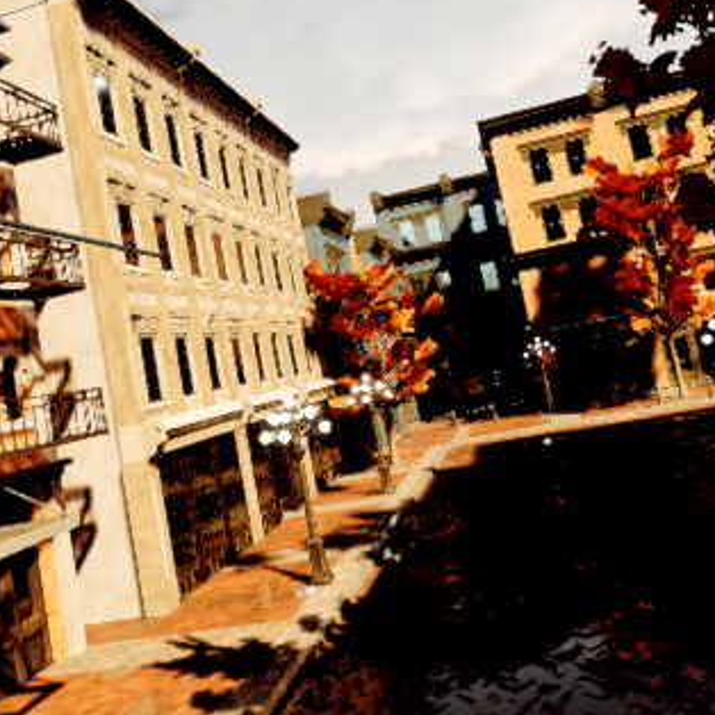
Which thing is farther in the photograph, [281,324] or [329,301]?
[329,301]

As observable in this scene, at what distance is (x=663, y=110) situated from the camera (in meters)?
34.8

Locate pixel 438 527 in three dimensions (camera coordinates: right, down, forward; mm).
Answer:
(1961, 3982, 17965)

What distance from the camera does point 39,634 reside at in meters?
13.0

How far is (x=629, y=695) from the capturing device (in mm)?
8478

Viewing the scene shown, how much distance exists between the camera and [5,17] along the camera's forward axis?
15271 mm

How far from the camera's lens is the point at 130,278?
15.8m

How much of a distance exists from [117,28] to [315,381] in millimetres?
14729

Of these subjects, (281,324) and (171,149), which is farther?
(281,324)

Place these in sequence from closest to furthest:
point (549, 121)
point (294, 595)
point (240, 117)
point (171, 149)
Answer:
1. point (294, 595)
2. point (171, 149)
3. point (240, 117)
4. point (549, 121)

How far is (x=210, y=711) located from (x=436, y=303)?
19.6 meters

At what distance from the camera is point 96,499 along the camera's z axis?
15.1m

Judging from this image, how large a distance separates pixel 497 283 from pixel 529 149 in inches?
525

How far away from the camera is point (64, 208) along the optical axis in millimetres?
15096

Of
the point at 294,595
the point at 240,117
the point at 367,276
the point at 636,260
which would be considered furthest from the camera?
the point at 636,260

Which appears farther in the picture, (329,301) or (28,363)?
(329,301)

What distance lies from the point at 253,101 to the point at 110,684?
18842 mm

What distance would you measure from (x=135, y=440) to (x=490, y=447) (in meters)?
17.4

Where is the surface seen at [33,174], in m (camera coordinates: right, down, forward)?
(-6.89, -3.96, 15.24)

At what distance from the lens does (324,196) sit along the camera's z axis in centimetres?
2951

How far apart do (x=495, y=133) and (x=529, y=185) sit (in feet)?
10.8

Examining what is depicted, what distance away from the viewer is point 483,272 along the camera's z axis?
159 feet

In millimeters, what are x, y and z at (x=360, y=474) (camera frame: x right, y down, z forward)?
(150, 4247, 27832)
